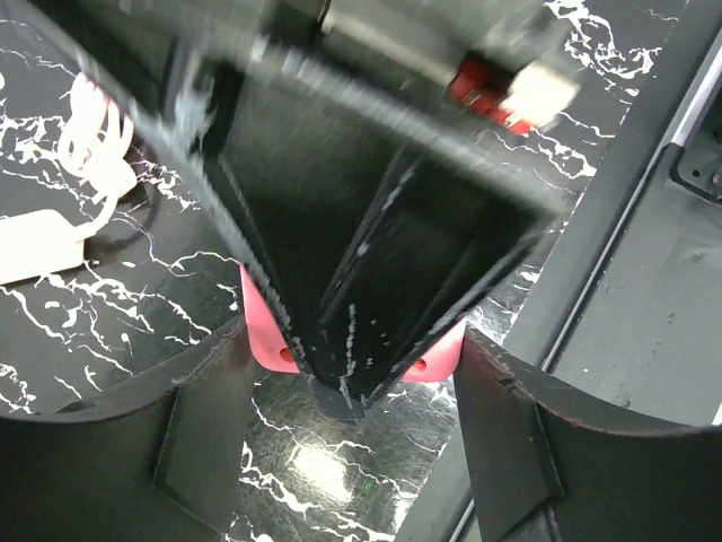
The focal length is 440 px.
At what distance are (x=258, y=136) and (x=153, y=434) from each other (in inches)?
2.14

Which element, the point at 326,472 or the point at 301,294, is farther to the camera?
the point at 326,472

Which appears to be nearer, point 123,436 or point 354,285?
point 123,436

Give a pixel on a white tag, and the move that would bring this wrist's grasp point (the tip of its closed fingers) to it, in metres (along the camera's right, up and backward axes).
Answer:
[34,242], offset (-0.245, 0.044, -0.178)

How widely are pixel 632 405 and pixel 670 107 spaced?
0.844 ft

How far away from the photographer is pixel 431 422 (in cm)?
33.4

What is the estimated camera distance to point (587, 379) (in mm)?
336

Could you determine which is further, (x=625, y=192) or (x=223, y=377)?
(x=625, y=192)

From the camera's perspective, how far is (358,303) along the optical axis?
0.096 metres

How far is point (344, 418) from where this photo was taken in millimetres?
120

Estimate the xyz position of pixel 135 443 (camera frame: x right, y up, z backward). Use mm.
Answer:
(-35, -26, -66)

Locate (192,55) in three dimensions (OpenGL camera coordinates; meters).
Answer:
(-0.026, 0.033, -0.066)

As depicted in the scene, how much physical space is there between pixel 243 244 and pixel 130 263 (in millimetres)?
319

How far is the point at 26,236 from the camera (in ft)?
1.066

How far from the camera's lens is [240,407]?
122mm

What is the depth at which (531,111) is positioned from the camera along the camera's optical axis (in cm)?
7.1

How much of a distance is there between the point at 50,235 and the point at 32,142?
0.113m

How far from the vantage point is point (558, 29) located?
70 mm
